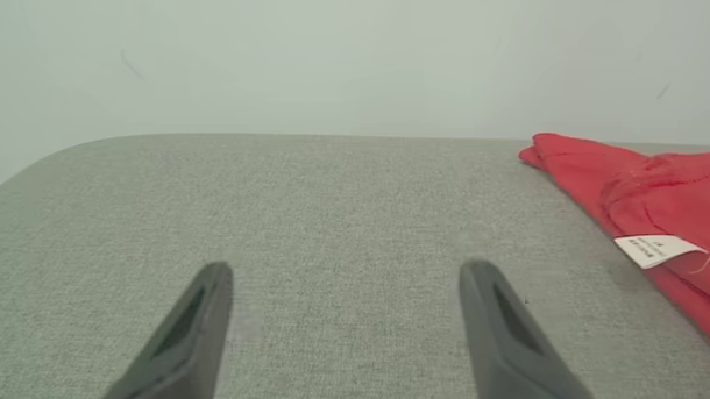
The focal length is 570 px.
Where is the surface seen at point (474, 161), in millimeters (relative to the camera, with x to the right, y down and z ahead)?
(88, -27, 427)

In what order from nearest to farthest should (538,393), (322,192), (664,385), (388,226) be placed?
(538,393), (664,385), (388,226), (322,192)

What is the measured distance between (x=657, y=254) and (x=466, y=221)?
0.103 meters

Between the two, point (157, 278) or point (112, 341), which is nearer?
point (112, 341)

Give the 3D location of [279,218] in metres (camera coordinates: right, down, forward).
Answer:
(-0.046, 0.012, 0.348)

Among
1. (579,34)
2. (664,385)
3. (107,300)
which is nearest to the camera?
(664,385)

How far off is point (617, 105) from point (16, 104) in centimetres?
69.0

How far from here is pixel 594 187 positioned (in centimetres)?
36.0

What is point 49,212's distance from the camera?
1.252ft

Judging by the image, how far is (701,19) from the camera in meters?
0.586

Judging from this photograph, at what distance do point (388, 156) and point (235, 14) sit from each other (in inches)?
11.34

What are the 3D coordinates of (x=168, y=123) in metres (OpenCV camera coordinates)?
(-0.220, -0.088, 0.675)

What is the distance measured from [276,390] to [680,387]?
0.167 m

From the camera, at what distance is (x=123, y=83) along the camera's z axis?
657 millimetres

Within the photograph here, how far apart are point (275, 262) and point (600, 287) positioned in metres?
0.167

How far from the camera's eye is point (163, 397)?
0.078m

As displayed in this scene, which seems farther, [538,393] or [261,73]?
[261,73]

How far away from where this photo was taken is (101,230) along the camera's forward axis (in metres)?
0.351

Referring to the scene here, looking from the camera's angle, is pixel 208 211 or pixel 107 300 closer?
pixel 107 300

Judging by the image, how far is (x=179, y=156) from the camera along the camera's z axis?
455 mm

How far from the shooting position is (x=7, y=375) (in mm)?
243

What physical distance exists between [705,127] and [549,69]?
0.613 ft

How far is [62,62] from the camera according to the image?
2.140 feet
